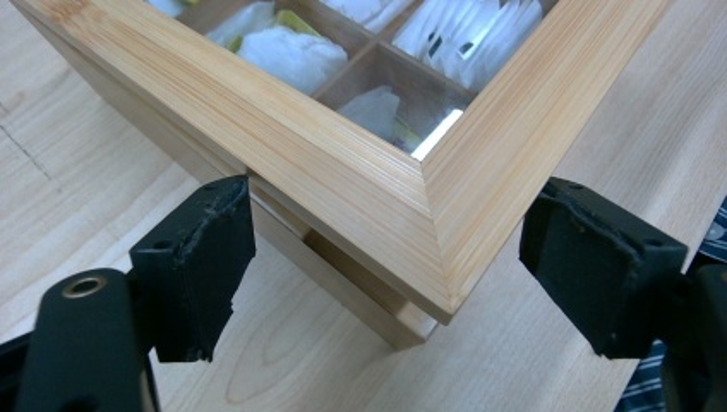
Operator: Could you work out the distance between the surface at 381,191 and the surface at 83,150?
A) 0.209 m
B) 0.422 m
Robot: A
Operator: Using depth, how far is the surface at 93,242 from the surface at 156,153?
A) 0.057 m
B) 0.032 m
C) 0.018 m
Robot: A
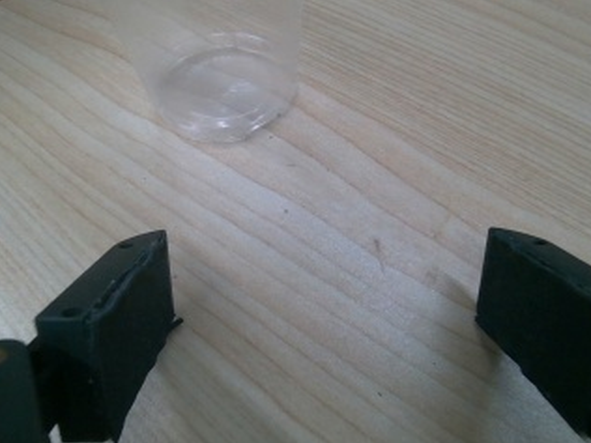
Operator: Could you work out the distance between the surface at 242,242 and the surface at 333,42?
A) 0.028 m
B) 0.050 m
C) 0.090 m
Robot: C
Operator: Using depth, how far is the surface at 4,292 from the surface at 60,40?
A) 0.102 m
B) 0.051 m
Robot: A
